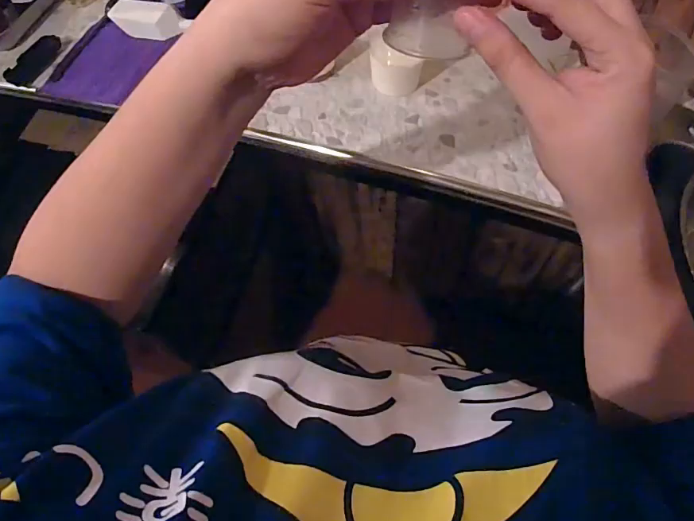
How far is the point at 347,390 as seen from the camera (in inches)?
10.20

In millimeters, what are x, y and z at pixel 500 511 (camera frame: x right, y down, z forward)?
(74, 118, 201)

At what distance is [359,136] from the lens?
553mm

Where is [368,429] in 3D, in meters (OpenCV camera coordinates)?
(0.012, 0.088, 0.245)

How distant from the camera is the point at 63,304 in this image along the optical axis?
0.839ft

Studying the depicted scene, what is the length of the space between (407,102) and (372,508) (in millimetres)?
484

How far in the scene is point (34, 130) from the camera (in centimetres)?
88.3

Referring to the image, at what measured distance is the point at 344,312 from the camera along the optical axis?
1740mm

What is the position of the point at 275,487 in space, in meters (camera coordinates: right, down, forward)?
(-0.029, 0.098, 0.192)

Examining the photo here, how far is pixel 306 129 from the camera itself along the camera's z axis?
0.558 meters

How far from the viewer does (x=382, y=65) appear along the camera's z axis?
0.555m

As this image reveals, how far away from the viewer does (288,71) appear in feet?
0.712

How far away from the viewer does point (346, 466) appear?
0.714 ft
